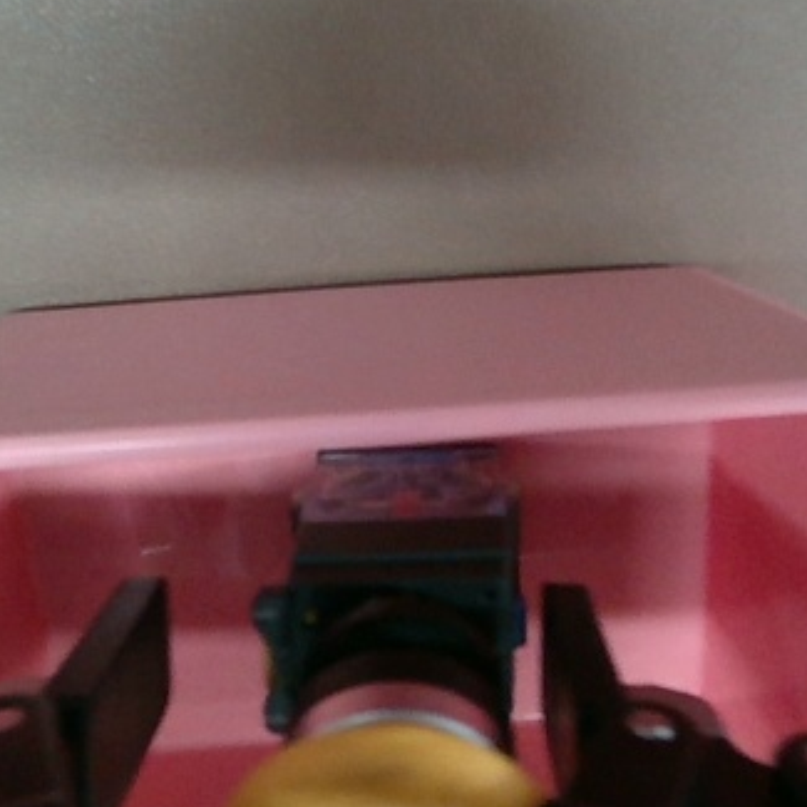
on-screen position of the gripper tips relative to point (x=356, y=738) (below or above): Above
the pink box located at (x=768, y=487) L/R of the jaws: Right
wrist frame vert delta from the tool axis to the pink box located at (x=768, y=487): Up 2.5 centimetres
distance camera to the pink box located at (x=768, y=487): 16.0 centimetres
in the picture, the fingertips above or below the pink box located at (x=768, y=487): Below
